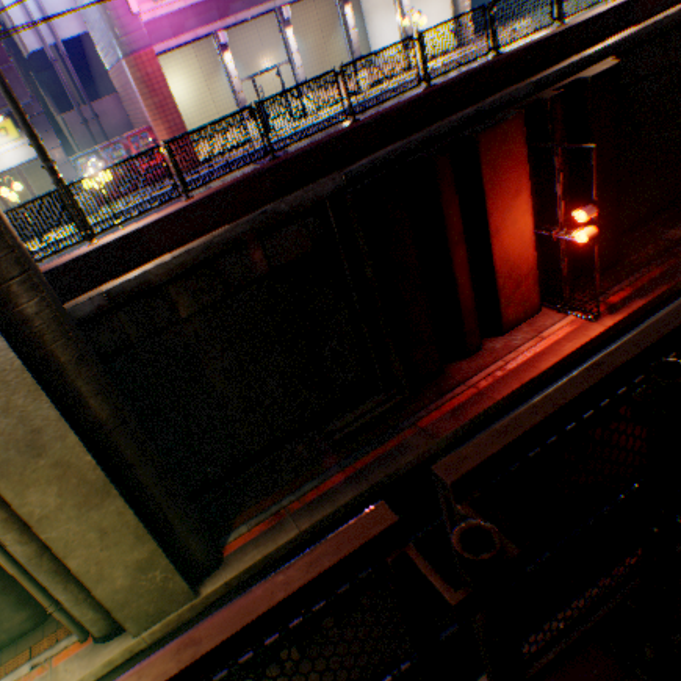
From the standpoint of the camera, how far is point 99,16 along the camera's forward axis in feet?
58.1

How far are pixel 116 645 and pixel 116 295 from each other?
7.50m

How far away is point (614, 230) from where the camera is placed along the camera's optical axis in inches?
650

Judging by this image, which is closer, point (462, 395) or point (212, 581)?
point (212, 581)

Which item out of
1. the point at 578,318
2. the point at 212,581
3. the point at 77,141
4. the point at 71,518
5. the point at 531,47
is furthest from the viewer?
the point at 77,141

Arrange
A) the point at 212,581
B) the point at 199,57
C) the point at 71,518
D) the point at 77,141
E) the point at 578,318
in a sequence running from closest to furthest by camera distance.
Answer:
the point at 71,518 → the point at 212,581 → the point at 578,318 → the point at 77,141 → the point at 199,57

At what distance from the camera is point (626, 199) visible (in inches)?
695

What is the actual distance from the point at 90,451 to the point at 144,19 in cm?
1656

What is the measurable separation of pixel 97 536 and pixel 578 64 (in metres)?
16.4

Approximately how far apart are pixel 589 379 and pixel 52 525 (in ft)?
31.9

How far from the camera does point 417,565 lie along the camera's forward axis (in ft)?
3.73

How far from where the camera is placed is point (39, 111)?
664 inches

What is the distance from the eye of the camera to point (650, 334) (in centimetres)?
143

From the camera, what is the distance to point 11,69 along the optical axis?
15.4 metres

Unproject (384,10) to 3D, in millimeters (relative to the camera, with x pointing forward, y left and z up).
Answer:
(27629, -2209, 17864)

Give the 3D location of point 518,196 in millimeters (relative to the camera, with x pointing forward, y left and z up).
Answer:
(13982, -4661, 3832)

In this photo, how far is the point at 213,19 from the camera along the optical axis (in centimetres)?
1877

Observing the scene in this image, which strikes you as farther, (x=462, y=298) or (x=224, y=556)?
(x=462, y=298)

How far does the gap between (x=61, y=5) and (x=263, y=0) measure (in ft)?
28.5

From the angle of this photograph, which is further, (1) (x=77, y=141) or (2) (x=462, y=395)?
(1) (x=77, y=141)

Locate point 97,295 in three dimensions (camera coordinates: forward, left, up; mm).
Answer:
(9872, 5043, 933)

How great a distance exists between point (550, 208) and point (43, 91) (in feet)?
81.0

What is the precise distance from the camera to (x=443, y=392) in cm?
1426
